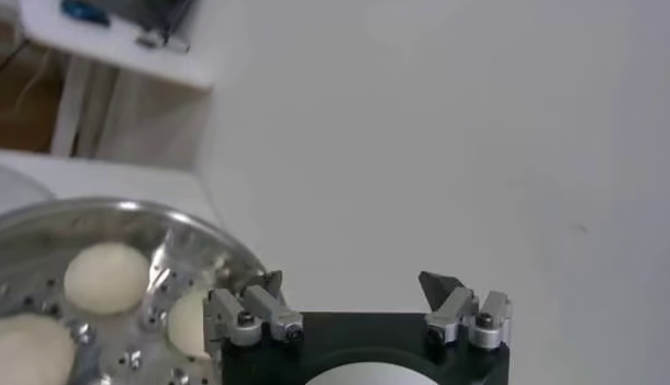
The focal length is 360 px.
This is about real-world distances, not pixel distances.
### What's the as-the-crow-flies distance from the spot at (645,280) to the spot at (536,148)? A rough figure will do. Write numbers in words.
fifteen centimetres

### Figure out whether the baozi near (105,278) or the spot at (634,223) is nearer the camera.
the spot at (634,223)

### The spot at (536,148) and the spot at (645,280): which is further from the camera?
the spot at (536,148)

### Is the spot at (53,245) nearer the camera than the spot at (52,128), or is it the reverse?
the spot at (53,245)

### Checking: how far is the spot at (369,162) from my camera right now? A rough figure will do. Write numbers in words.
fifty-three centimetres

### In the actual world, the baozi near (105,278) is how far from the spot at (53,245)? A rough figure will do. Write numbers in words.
eight centimetres

